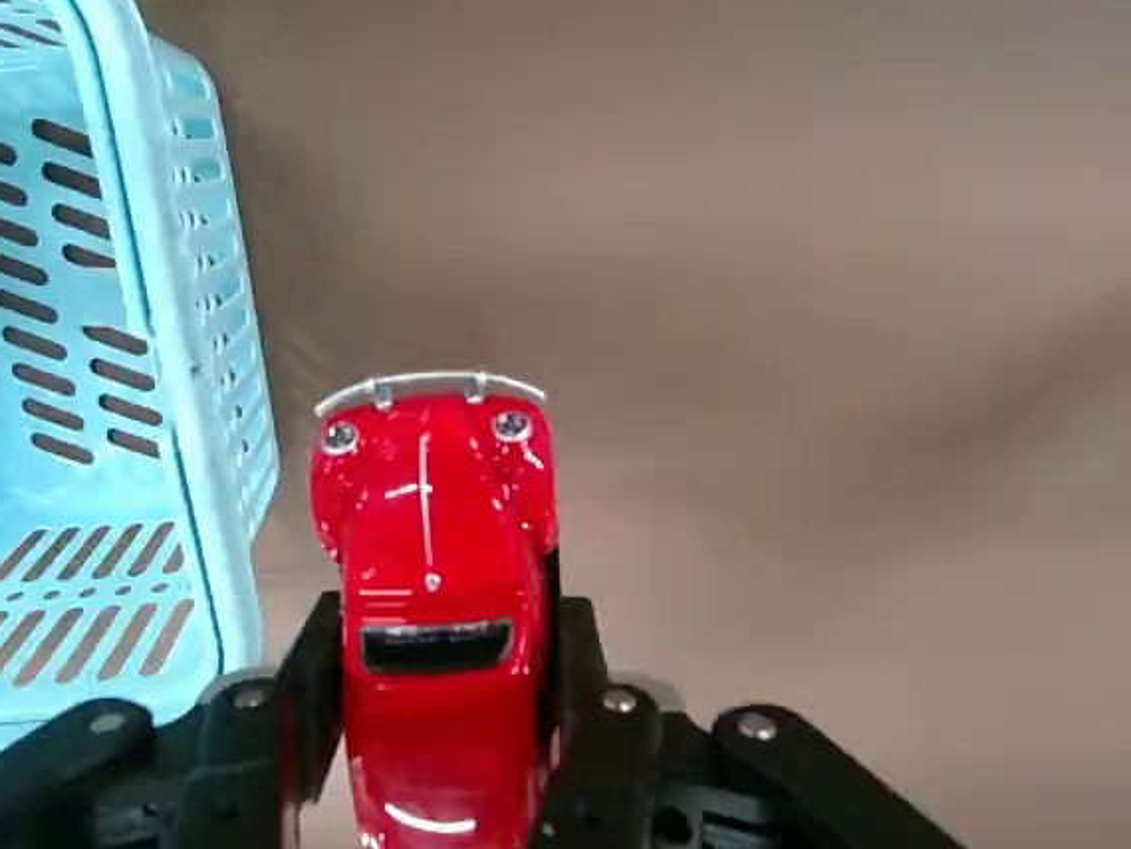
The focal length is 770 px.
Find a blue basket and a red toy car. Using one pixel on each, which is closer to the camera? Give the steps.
Blue basket: at (70, 461), depth ≈ 46.3 cm
Red toy car: at (431, 467), depth ≈ 13.6 cm
Depths: 13.6 < 46.3
Answer: red toy car
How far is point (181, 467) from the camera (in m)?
0.272
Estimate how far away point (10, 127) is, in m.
0.402
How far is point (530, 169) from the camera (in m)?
0.412
